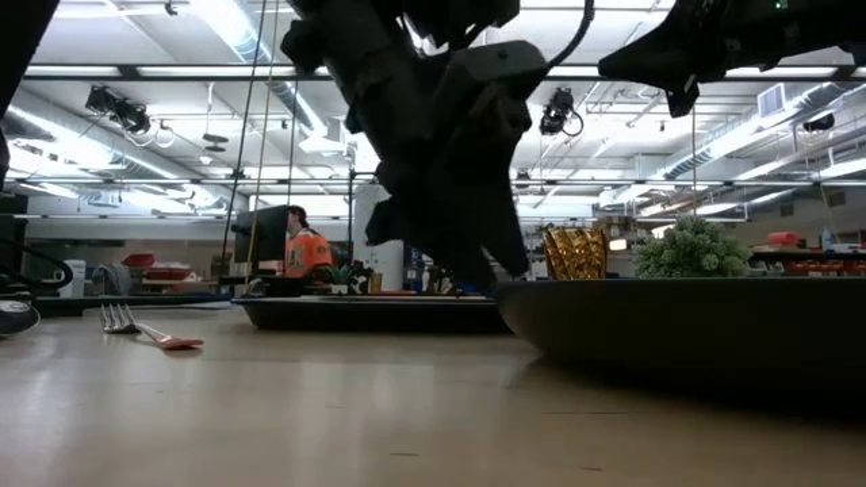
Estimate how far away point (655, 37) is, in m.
0.389
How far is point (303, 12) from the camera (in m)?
0.315
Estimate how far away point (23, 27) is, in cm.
36.9
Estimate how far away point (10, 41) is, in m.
0.366
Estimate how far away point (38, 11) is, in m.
0.373
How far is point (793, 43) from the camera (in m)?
0.358
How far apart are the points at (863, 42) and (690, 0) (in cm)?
13.9
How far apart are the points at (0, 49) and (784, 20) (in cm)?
63.7
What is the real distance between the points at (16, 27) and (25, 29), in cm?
0.6
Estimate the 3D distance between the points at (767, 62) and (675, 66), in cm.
8.4
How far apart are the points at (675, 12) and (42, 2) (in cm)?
53.7
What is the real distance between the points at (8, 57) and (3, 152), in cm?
8.0
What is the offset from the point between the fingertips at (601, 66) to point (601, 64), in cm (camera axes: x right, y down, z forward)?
-0.2, -0.1, -0.5
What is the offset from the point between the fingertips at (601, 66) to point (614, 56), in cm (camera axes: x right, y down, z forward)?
0.8, -0.6, -1.1
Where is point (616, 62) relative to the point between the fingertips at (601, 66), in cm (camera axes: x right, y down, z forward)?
0.9, 0.1, -1.2
